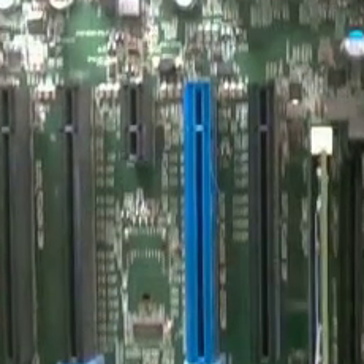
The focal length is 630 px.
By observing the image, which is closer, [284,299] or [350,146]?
[350,146]

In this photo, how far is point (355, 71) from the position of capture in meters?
0.20

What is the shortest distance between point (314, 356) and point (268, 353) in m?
0.02

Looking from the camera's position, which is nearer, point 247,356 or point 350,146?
point 350,146

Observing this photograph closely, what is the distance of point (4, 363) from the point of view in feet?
0.69

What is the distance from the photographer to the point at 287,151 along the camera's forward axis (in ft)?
0.66

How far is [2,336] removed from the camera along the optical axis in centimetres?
21.3

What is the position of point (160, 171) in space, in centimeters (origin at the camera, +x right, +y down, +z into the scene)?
(-0.6, -0.3, 21.1)

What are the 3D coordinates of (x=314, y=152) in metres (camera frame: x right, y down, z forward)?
(0.039, -0.009, 0.184)

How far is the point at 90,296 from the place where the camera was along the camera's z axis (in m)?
0.21

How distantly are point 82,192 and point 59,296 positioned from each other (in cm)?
3.6

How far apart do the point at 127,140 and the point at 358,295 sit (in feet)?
0.29

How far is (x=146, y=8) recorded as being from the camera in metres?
0.21

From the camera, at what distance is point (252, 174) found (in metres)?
0.20

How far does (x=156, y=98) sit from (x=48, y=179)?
0.145ft

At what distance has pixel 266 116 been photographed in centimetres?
19.4

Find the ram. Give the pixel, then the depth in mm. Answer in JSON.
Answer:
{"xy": [321, 268], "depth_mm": 197}
